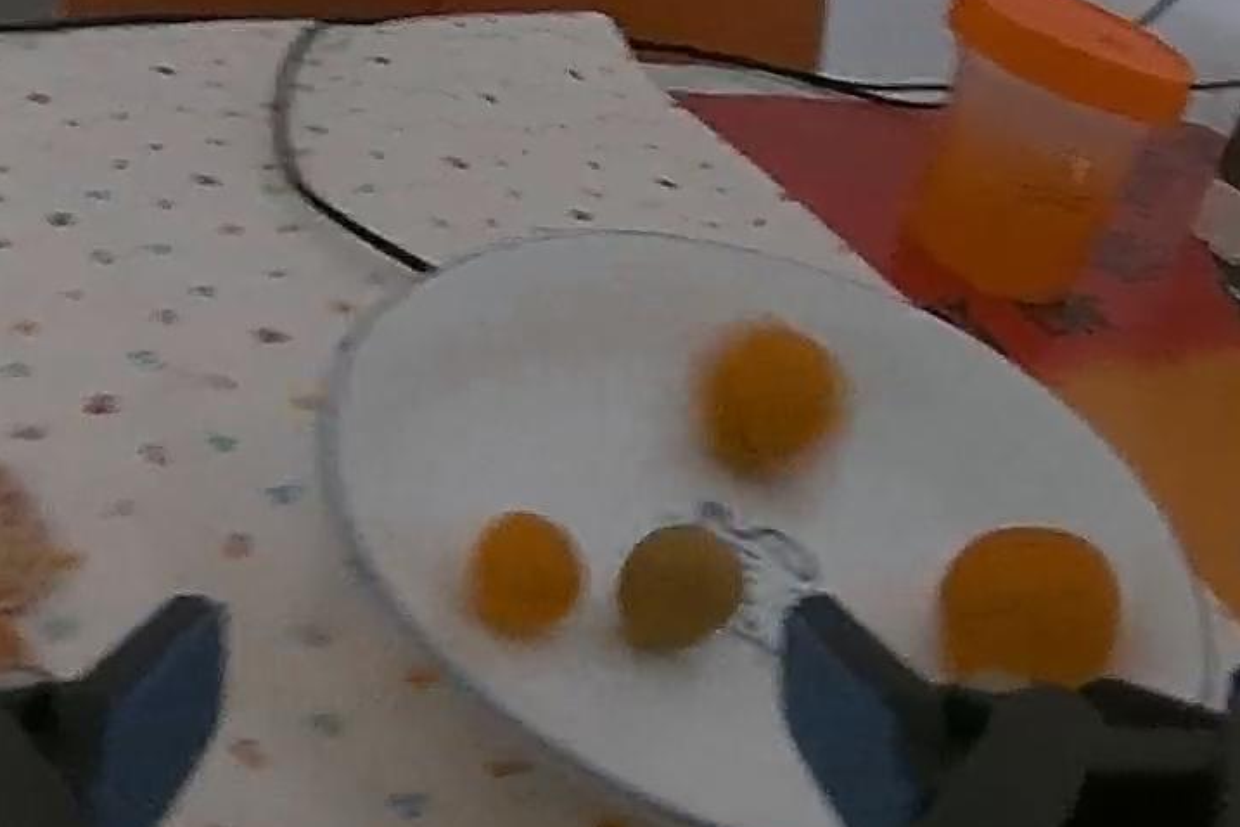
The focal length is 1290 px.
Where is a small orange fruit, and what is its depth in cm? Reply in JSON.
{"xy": [524, 575], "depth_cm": 25.8}
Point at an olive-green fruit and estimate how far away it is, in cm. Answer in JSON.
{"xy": [678, 585], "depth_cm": 26.0}
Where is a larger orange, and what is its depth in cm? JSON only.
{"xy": [1028, 604], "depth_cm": 26.1}
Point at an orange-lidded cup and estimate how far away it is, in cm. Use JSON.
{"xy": [1041, 144], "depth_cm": 44.4}
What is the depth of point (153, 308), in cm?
34.2
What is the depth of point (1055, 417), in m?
0.327
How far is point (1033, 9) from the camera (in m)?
0.454
